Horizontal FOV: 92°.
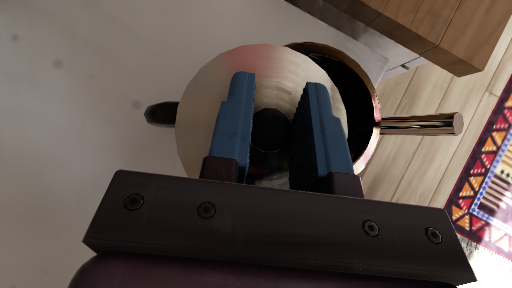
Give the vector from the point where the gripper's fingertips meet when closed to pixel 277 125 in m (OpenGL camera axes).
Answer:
(0.002, -0.010, 0.000)

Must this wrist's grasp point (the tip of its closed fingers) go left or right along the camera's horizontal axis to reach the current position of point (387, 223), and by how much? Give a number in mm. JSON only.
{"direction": "right", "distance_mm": 26}

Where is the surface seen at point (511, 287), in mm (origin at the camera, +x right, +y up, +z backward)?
(1370, -770, -1334)

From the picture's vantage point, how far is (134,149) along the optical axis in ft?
1.138

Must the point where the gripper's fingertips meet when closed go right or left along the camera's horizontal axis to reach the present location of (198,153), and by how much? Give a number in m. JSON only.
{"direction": "left", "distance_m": 0.045}

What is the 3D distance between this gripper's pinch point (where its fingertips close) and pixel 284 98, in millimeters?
25

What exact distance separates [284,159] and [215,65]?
7.4 centimetres

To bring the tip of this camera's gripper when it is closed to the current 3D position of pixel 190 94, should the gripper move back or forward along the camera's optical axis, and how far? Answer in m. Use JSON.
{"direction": "forward", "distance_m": 0.029}

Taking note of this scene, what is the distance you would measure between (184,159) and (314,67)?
0.343 feet

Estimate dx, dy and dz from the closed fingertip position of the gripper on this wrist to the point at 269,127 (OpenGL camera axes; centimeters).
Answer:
(-0.2, -1.1, 0.0)

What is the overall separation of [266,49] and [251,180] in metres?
0.085

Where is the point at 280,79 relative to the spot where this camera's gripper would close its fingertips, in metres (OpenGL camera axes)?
(0.006, 0.020, -0.023)

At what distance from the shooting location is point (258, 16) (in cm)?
35.2

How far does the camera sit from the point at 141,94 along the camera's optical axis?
1.132 feet

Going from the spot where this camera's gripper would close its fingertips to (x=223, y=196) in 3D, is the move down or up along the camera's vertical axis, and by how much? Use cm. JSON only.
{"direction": "down", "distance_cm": 3.3}

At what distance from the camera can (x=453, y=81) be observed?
4.183 feet

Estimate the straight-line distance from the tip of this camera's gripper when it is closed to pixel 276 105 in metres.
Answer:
0.022

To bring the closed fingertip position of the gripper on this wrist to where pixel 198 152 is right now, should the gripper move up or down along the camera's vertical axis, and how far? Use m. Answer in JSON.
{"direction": "down", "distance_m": 0.025}

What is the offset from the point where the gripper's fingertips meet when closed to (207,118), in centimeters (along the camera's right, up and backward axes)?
(-3.9, -0.4, -2.2)

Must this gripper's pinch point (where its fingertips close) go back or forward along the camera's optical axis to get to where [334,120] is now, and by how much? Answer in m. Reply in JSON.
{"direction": "back", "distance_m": 0.029}
